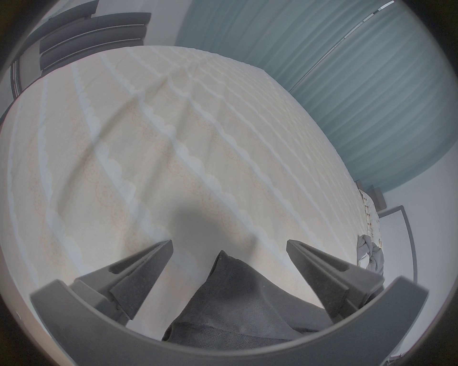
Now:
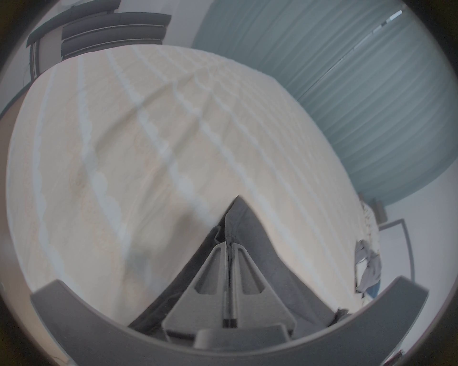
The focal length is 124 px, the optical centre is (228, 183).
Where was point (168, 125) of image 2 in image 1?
[134, 159]
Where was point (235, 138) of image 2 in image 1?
[221, 158]
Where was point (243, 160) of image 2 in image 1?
[233, 186]
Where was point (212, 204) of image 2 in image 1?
[199, 256]
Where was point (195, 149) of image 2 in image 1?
[171, 186]
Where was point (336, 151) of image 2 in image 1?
[332, 141]
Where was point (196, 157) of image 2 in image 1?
[173, 199]
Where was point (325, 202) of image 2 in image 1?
[326, 208]
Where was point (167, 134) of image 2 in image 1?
[133, 172]
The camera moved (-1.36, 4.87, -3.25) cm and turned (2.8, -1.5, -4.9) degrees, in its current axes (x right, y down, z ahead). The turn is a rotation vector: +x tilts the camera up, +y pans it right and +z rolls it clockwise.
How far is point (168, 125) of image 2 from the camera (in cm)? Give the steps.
In image 1: (134, 159)
Lens distortion: too large to triangulate
Estimated depth: about 14.6 cm
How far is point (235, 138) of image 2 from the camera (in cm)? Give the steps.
In image 1: (221, 158)
Lens distortion: small
With the camera's turn undone = (221, 158) rotated by (-2.8, 1.5, 4.9) degrees = (226, 164)
Shift in y = 164 - 138 = 26 px
Pixels from centre = 164 - 183 = -19 px
Depth = (focal length * move down - pixels from centre * move ahead) / shift = (124 * 4.87 - (-19) * (-3.25)) / 26 = (603.88 - 61.75) / 26 = 542.13 / 26 = 20.9 cm
